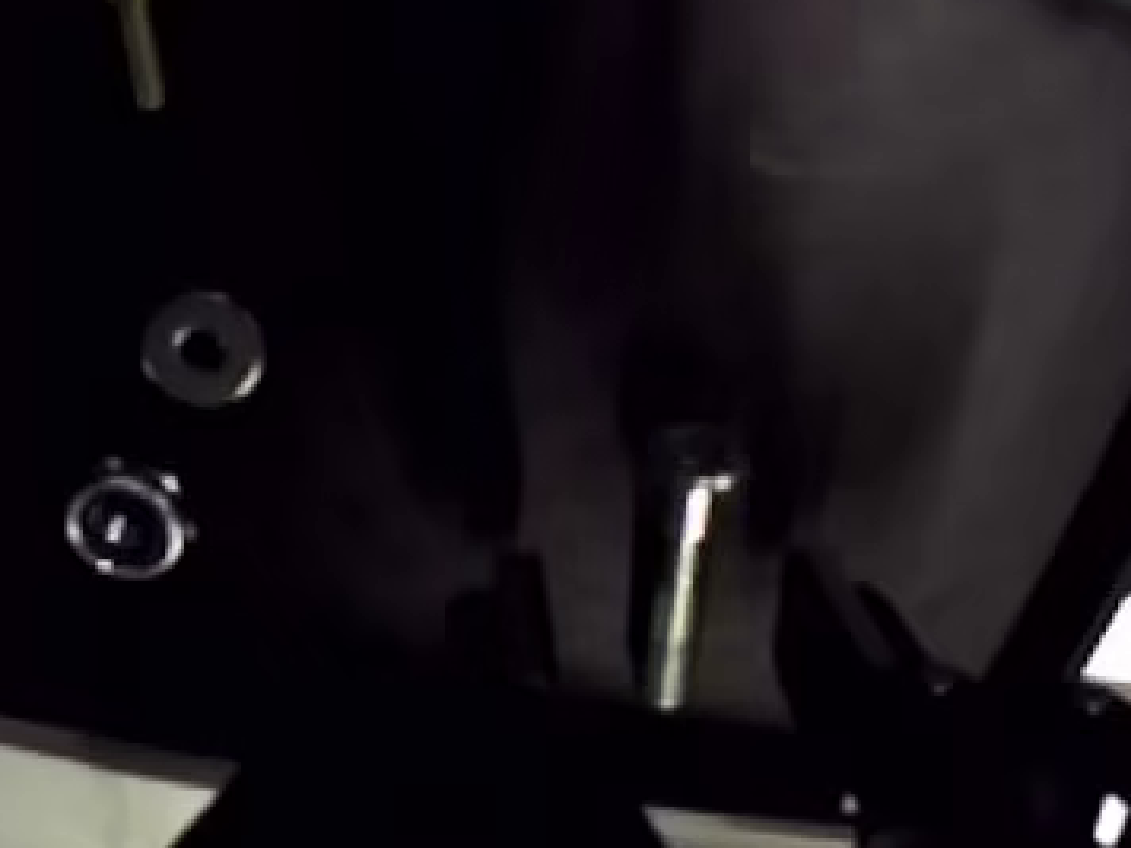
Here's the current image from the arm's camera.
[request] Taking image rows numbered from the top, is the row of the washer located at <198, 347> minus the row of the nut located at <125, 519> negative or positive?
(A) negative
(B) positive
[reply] A
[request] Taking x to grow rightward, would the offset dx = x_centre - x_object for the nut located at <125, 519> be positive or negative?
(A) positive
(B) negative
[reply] A
